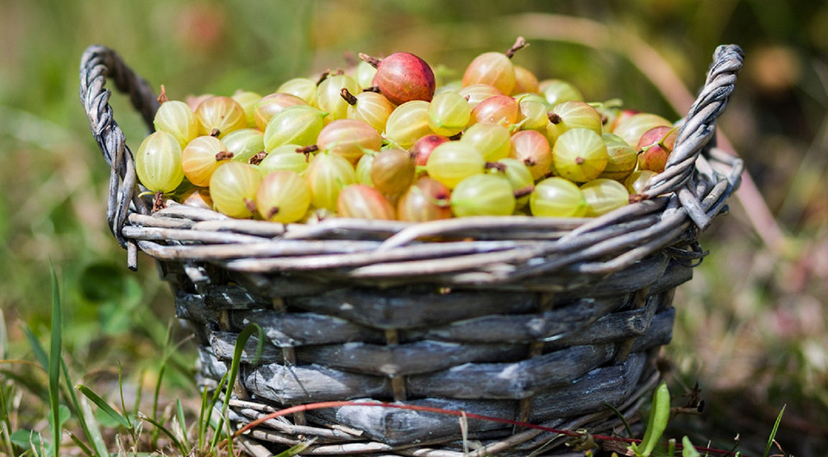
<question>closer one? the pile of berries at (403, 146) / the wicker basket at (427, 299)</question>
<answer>The wicker basket.</answer>
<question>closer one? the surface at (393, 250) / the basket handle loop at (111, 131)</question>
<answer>The surface at (393, 250).</answer>
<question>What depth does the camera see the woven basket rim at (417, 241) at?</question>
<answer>33.5 cm.</answer>
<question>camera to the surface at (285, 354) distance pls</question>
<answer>35.0 cm.</answer>
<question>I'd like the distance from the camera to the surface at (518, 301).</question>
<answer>33.3 cm.</answer>
